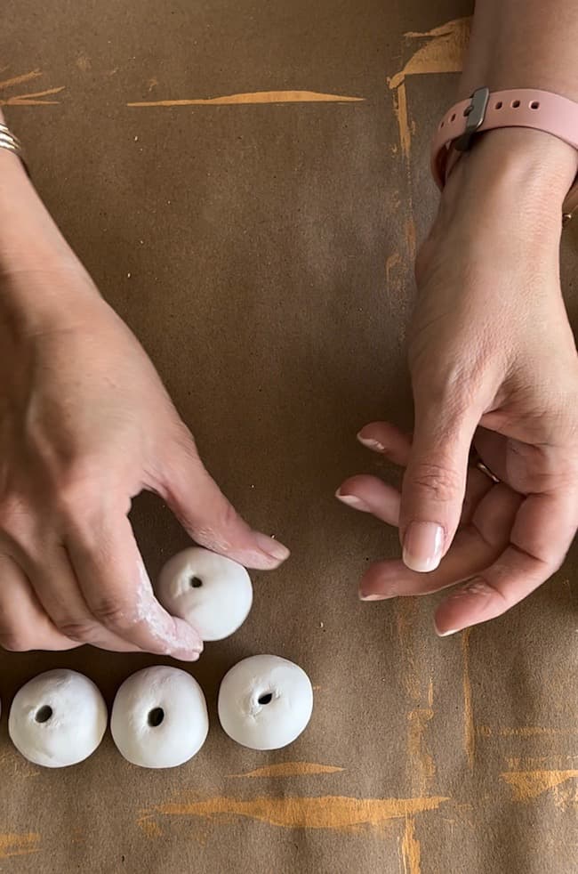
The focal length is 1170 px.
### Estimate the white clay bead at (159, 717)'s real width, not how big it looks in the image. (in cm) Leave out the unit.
3.6

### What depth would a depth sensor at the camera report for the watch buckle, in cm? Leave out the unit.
39.5

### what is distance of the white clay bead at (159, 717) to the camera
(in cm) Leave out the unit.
43.2

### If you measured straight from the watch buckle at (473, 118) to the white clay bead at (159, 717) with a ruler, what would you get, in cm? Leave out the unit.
24.1

